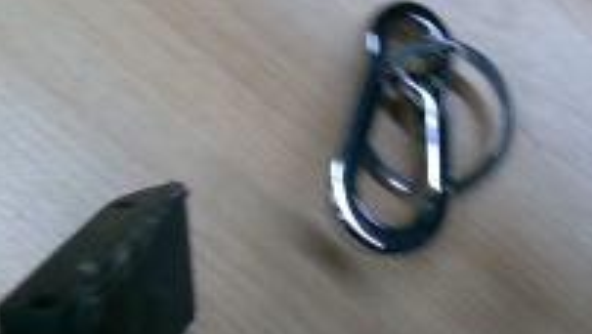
How far is the clip at x=408, y=124 from where the picture was taken? Measure in meters. 0.124 m
distance from camera to the point at x=235, y=95? Measure in meters. 0.127 m
How far is the point at x=106, y=288 from me, looking through this camera? Measure in meters. 0.070 m
Range to the point at x=482, y=317? Measure in meters. 0.118 m
Report the depth value at the point at x=86, y=74. Measure in meters. 0.129 m
How far apart, point to point, are the point at x=136, y=306 and the clip at x=408, y=124? Measure in meters. 0.067 m
Can you measure the point at x=86, y=74 to the point at x=68, y=323? Measure in meters. 0.075 m
